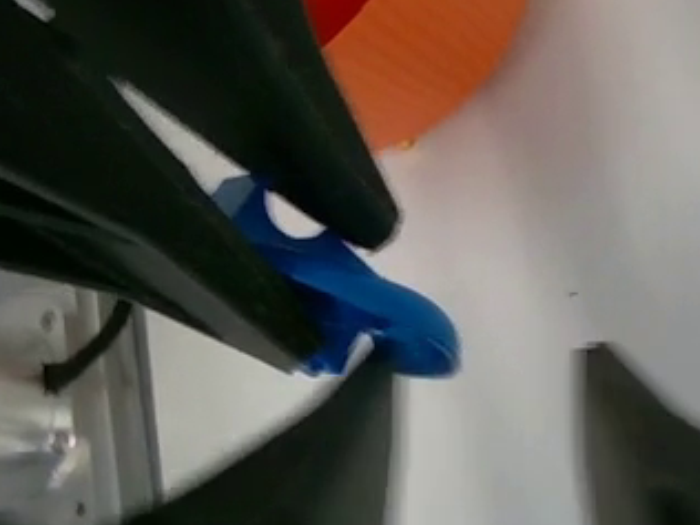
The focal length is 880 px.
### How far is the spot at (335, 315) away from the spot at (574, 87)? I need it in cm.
Approximately 21.2 centimeters.

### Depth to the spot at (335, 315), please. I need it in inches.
The spot at (335, 315) sits about 5.4 inches away.

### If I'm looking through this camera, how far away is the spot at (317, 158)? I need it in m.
It's roughly 0.132 meters from the lens.

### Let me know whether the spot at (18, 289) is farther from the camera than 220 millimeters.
yep

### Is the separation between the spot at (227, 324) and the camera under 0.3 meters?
yep

